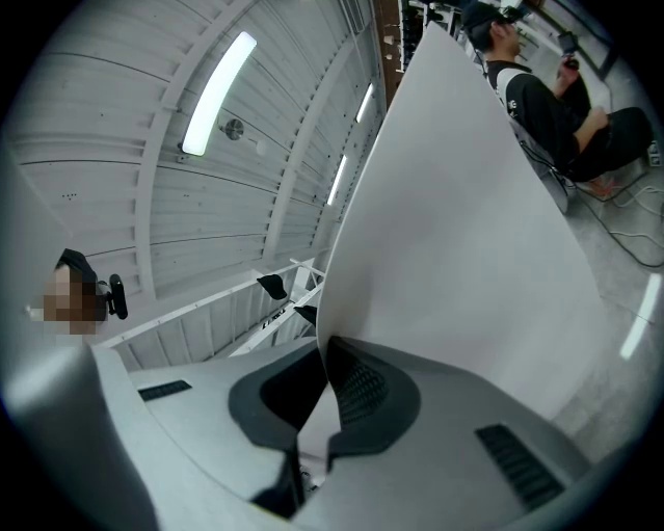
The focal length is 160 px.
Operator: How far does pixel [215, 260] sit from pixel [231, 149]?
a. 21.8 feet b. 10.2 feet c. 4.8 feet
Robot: c. 4.8 feet
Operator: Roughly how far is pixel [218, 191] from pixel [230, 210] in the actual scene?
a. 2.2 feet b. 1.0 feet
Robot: b. 1.0 feet
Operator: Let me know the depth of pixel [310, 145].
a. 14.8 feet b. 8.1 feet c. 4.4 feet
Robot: b. 8.1 feet
